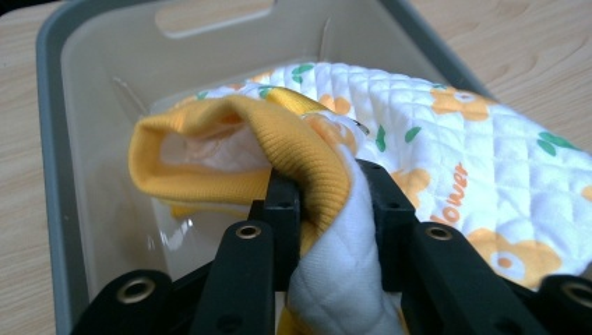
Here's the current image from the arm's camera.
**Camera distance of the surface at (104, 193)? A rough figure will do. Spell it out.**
One hundred forty-five millimetres

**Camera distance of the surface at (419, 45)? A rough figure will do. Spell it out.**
One hundred sixty-eight millimetres

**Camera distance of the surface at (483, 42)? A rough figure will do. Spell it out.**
Two hundred eighty-five millimetres

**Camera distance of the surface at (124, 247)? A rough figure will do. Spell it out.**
One hundred forty-five millimetres

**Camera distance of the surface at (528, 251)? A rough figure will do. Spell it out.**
One hundred six millimetres

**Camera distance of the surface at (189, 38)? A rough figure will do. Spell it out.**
Two hundred seven millimetres

